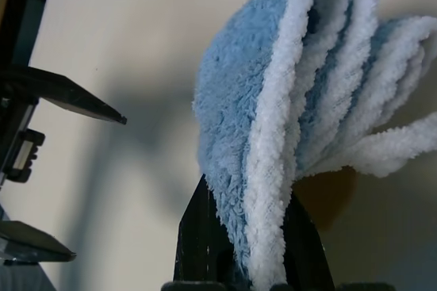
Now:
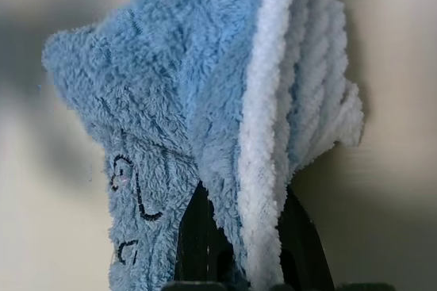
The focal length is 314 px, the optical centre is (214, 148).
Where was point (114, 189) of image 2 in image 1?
hidden
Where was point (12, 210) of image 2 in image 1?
[134, 239]
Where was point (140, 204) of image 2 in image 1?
hidden
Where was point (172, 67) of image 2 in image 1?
hidden
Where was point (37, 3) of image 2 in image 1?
[154, 73]
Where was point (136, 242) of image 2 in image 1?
hidden
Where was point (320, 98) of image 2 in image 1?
moved
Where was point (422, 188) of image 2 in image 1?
out of view
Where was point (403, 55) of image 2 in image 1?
out of view
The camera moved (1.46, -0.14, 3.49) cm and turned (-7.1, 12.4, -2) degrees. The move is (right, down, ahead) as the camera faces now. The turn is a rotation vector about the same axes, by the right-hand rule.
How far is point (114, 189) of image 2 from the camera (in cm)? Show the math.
In image 1: hidden, so can't triangulate
Estimated depth ≈ 12.8 cm
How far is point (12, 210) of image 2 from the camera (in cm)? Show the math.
In image 1: (134, 239)
Lens distortion: small
Without the rotation = (134, 239) rotated by (7.1, -12.4, 2) degrees = (57, 200)
Shift in x = 57 − 12 = 45 px
Pixels from centre = 57 − 214 = -157 px
Depth = (focal length × move right − pixels from centre × move ahead) ÷ shift = (314 × 1.46 − (-157) × 3.49) ÷ 45 = (458.44 − (-547.93)) ÷ 45 = 1006.37 ÷ 45 = 22.4 cm
